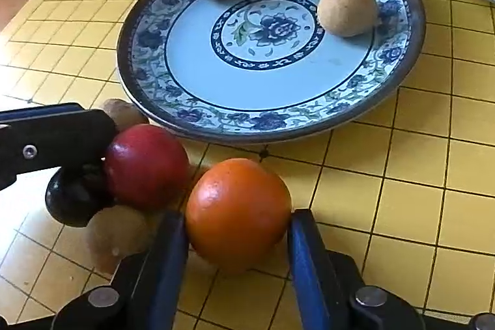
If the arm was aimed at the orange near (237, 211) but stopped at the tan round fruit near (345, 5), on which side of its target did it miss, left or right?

right

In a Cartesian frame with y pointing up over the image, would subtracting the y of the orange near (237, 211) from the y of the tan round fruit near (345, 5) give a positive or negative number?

positive

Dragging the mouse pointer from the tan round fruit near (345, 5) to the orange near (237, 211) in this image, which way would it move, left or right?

left

